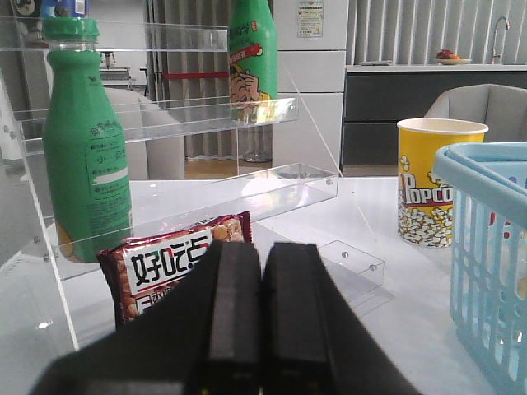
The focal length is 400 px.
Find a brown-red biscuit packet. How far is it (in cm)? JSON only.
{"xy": [143, 267], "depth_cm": 32.6}
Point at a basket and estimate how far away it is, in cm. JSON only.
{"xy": [486, 173], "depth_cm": 30.9}
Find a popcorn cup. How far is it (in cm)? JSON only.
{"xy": [425, 197], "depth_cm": 57.3}
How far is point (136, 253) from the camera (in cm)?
32.4
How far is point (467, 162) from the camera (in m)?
0.336
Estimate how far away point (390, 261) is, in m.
0.559
